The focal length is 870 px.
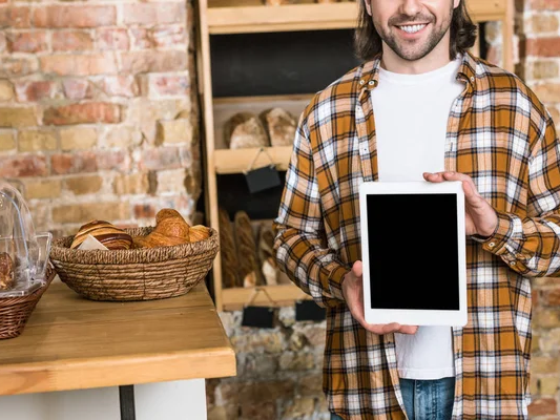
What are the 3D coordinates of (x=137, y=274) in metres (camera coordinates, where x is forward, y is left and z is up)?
(1.49, 0.25, -0.11)

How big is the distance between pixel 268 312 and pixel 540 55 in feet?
4.02

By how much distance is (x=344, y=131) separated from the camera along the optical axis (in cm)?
178

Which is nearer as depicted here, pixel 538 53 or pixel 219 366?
pixel 219 366

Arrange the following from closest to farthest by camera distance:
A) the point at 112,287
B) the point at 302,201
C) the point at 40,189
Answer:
the point at 112,287 < the point at 302,201 < the point at 40,189

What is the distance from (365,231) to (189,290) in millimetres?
358

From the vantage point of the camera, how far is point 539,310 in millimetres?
2937

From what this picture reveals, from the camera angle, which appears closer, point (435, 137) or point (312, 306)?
point (435, 137)

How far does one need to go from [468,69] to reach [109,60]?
130cm

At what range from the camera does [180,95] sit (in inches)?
106

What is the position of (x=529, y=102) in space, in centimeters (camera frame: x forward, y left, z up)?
(171, -49, 21)

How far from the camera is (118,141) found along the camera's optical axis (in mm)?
2681

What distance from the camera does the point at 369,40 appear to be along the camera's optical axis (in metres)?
1.94

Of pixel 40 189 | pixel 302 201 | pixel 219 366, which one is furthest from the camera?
pixel 40 189

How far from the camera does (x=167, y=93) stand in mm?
2694

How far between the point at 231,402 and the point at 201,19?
1.28 meters

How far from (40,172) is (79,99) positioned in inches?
10.1

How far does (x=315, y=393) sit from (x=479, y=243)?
4.83ft

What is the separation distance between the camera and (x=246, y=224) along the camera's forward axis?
2.95 meters

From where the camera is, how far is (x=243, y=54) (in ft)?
10.1

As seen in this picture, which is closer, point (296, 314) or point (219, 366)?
point (219, 366)

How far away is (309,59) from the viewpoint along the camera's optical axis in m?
3.12

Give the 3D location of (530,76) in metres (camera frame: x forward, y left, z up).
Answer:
(2.84, -0.82, 0.44)
